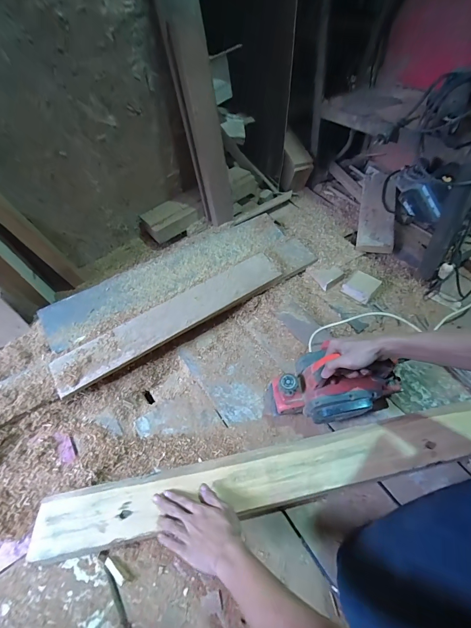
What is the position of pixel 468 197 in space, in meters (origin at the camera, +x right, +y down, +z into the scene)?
(0.566, -0.283, 0.721)

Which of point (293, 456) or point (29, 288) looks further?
point (29, 288)

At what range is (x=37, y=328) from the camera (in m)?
0.785

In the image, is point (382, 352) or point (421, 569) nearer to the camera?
point (421, 569)

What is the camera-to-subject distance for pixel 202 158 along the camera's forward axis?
0.899m

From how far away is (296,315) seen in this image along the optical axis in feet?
2.701

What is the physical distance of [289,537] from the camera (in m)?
0.559

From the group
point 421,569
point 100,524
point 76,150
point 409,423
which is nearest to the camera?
point 421,569

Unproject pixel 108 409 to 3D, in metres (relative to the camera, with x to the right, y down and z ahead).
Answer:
(-0.305, 0.231, 0.713)

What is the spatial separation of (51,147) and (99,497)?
0.794 meters

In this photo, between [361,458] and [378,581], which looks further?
[361,458]

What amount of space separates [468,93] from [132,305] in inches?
39.53

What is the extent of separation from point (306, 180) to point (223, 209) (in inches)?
14.27

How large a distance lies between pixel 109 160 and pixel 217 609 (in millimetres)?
1026

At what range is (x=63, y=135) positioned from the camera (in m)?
0.723

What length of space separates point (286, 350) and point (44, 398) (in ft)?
1.943

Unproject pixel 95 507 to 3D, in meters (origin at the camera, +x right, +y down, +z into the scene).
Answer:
(-0.256, 0.354, 0.541)

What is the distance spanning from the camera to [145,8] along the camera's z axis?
2.161 ft

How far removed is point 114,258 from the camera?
0.975 metres

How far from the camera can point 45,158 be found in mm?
738

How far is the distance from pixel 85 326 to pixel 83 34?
66.0 cm

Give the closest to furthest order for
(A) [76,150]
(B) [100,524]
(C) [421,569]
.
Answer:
(C) [421,569] < (B) [100,524] < (A) [76,150]

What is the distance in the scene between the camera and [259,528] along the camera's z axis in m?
0.568
